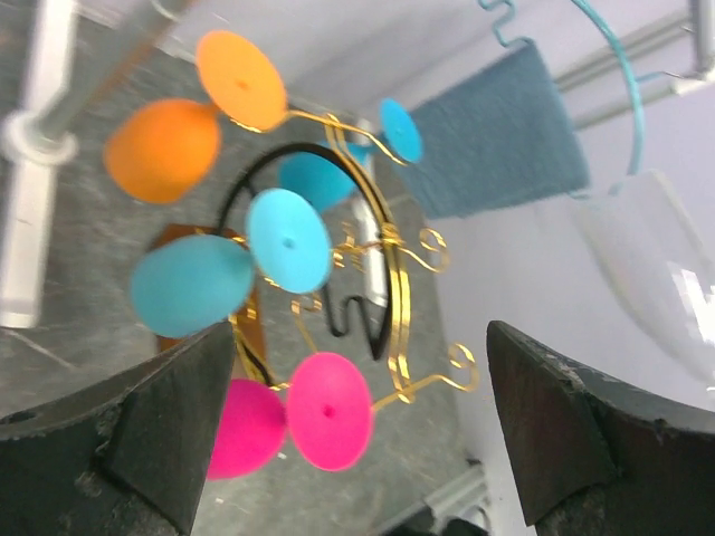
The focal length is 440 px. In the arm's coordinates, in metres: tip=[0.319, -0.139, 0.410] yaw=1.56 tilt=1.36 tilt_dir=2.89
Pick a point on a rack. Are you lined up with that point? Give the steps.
Rack: pixel (385, 279)
Spot straight below the gripper: (35, 396)
Error right in the image ~ 0.164 m
Error up in the image ~ 0.088 m
Image right, in the arm's axes = (cos(yaw), sin(yaw)) = (cos(1.56), sin(1.56)) = (0.011, 1.000)
Image up, in the arm's axes = (-sin(yaw), cos(yaw)) = (-1.000, 0.011)
Move = error right * image right + error up * image up = 0.164 * (0.011, 1.000) + 0.088 * (-1.000, 0.011) = (-0.086, 0.165) m
Goal = tip + move = (0.319, -0.139) + (-0.086, 0.165) = (0.233, 0.026) m
Distance to move = sqrt((-0.086)**2 + 0.165**2) = 0.186 m
Lined up (within 0.02 m)? 0.186 >= 0.02, so no
